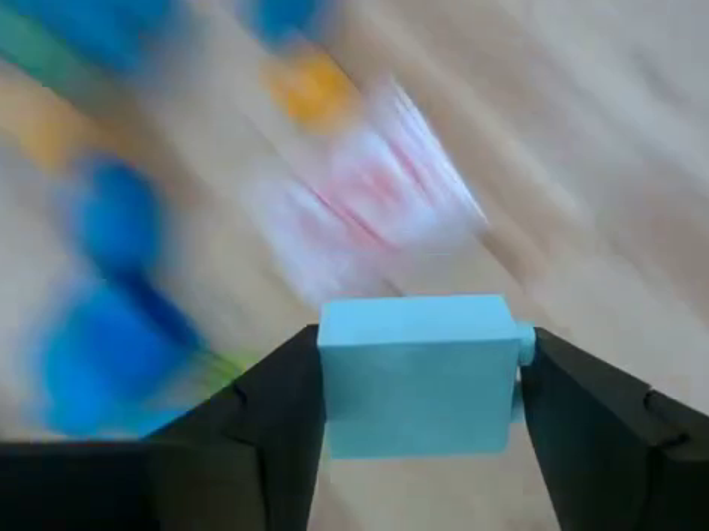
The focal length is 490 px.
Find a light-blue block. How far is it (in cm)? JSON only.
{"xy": [424, 353], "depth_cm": 9.4}
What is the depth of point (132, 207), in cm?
26.2
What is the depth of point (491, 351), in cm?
9.4
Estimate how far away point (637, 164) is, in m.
0.208
